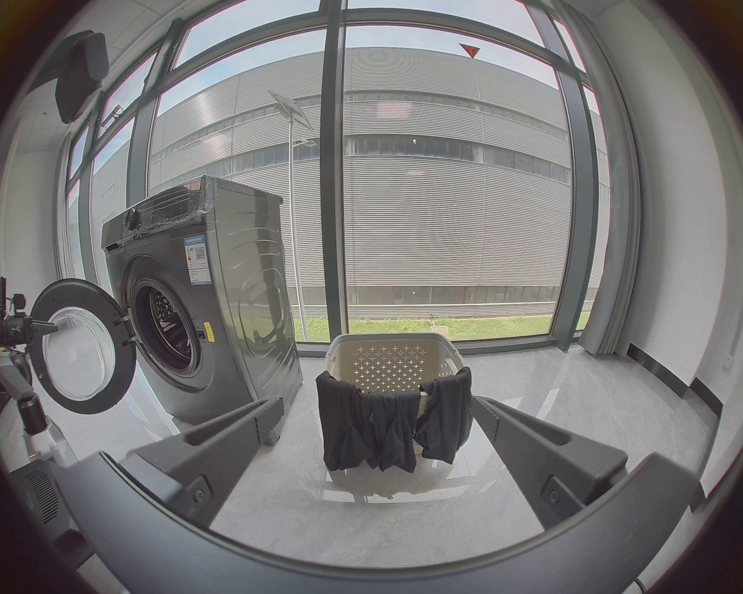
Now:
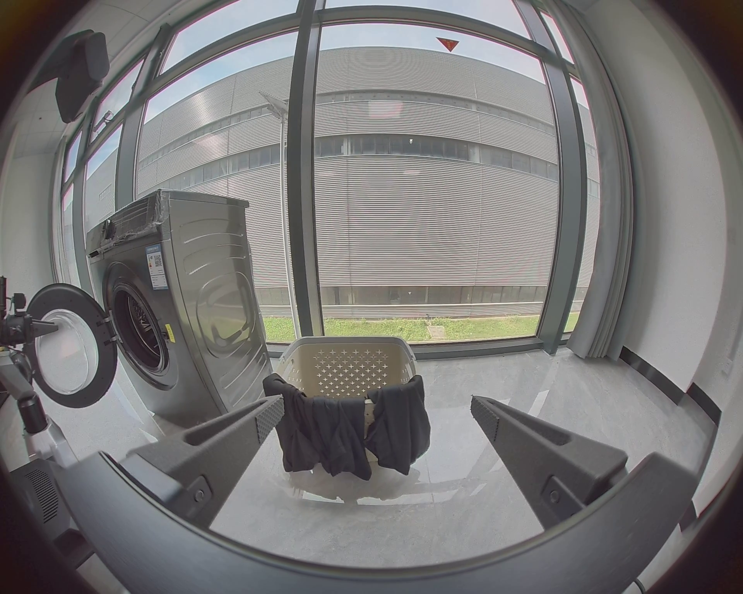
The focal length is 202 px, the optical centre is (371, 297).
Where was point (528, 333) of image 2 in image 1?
[538, 332]
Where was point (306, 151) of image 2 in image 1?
[337, 149]
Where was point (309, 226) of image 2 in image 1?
[337, 224]
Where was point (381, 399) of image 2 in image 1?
[437, 390]
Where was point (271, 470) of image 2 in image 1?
[311, 471]
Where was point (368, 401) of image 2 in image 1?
[423, 394]
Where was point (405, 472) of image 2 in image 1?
[450, 462]
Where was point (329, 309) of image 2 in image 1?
[355, 308]
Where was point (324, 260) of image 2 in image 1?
[352, 259]
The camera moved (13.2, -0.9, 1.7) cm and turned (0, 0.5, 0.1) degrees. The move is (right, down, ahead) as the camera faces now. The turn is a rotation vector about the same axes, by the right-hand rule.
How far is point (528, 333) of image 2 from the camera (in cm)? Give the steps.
Match in image 1: (538, 332)
Lens distortion: too large to triangulate
Depth ≈ 116.1 cm
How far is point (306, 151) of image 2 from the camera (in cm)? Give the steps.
Match in image 1: (337, 149)
Lens distortion: too large to triangulate
Depth ≈ 74.8 cm
